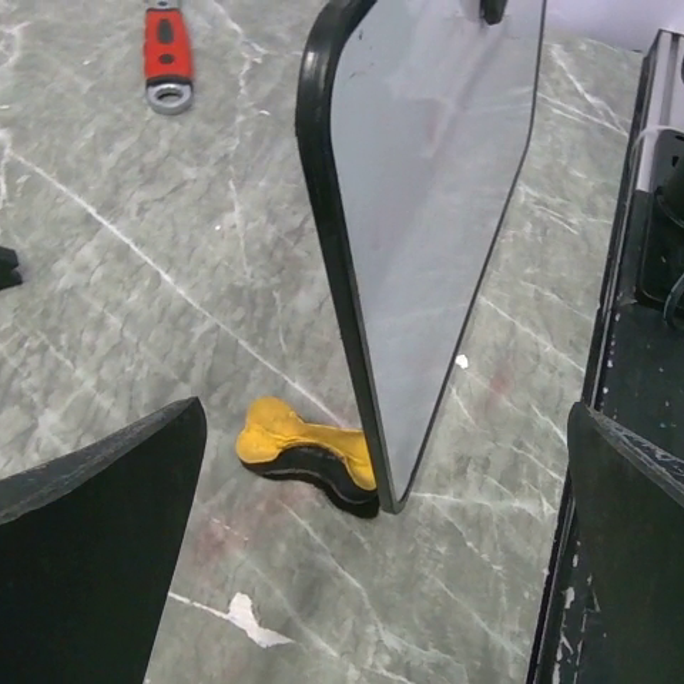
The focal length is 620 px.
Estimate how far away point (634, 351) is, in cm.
38.0
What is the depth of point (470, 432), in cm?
33.5
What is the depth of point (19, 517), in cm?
7.8
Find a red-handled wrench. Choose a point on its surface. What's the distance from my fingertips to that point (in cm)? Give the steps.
Where the fingertips would meet: pixel (386, 418), depth ≈ 14.9 cm
Red-handled wrench: pixel (167, 43), depth ≈ 49.1 cm
Forward = object depth - fingertip depth = 49.1 - 14.9 = 34.2 cm
Right of the fingertips ≈ -19.0 cm
Down from the fingertips ≈ -26.1 cm
Distance = √(forward² + right² + down²) = √(34.2² + (-19.0)² + (-26.1)²) = 47.0 cm
